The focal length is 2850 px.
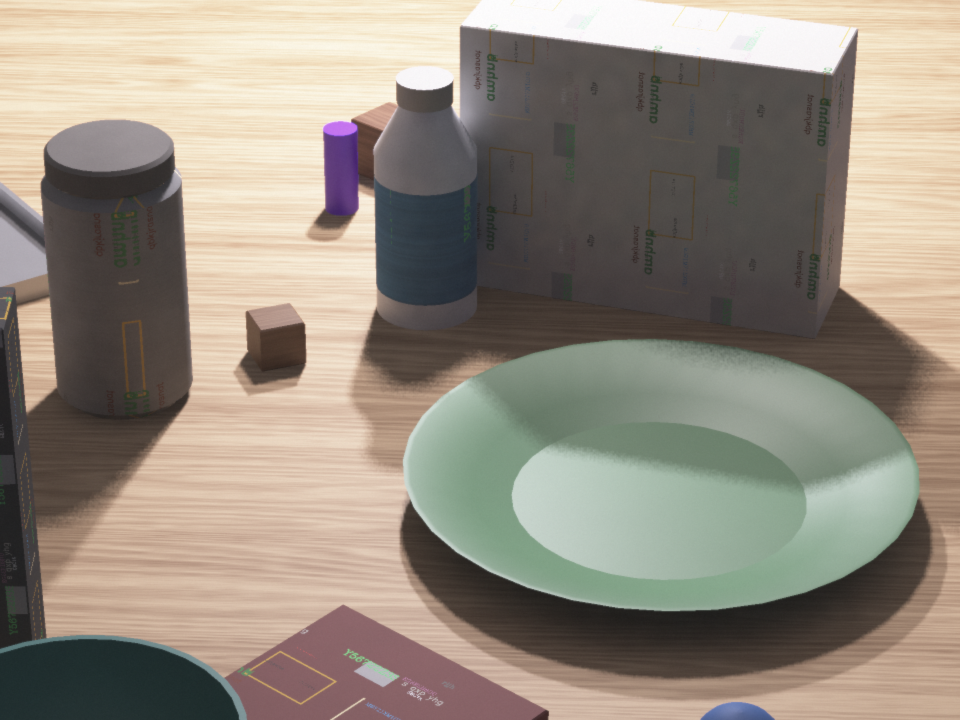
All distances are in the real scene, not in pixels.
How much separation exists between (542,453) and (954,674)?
253 millimetres

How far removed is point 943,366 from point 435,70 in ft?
1.011

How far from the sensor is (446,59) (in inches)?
72.46

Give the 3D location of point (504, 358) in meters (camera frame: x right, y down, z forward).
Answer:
(0.013, -0.001, 1.499)

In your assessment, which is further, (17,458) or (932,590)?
(932,590)

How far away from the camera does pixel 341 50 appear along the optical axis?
185.3cm

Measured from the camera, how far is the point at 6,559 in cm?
120.0

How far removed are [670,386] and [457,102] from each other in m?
0.391

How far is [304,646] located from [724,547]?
0.720ft

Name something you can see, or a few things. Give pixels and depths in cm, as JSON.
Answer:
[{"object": "cylinder", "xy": [341, 168], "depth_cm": 163.0}, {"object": "jar", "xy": [116, 268], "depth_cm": 139.5}]

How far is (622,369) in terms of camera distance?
4.780ft

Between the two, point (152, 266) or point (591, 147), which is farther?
point (591, 147)

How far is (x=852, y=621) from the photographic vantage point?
1.290m

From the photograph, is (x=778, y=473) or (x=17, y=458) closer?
(x=17, y=458)

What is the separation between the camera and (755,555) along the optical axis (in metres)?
1.329

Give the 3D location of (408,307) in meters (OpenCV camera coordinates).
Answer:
(-0.038, -0.028, 1.521)

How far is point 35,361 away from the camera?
4.909 feet

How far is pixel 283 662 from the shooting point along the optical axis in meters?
1.222
